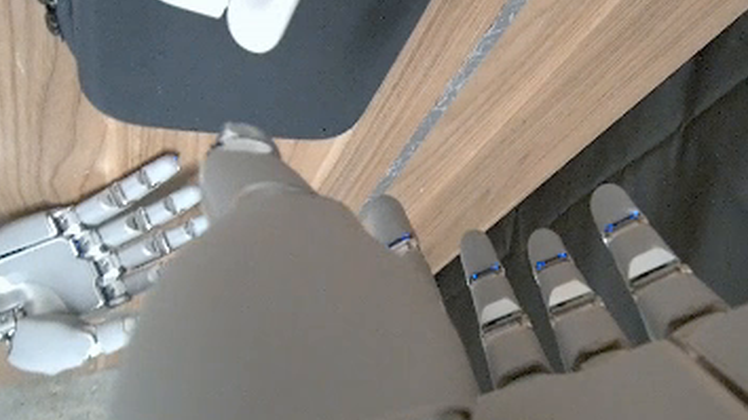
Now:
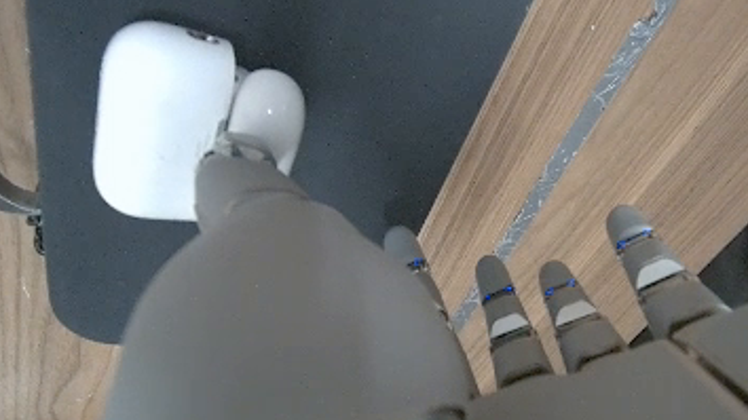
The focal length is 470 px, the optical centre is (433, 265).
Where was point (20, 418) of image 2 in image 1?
[20, 187]
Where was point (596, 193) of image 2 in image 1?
[565, 11]
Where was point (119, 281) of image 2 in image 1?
[144, 69]
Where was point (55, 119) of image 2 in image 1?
out of view
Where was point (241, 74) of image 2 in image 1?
out of view
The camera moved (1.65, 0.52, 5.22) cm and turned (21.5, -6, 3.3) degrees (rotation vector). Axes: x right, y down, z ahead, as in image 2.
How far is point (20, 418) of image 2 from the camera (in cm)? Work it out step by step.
Match in image 1: (20, 187)
Lens distortion: small, but non-square pixels can throw off triangulation
Depth ≈ 33.6 cm
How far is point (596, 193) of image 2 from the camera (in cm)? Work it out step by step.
Match in image 1: (565, 11)
Lens distortion: small, but non-square pixels can throw off triangulation
Depth ≈ 36.3 cm
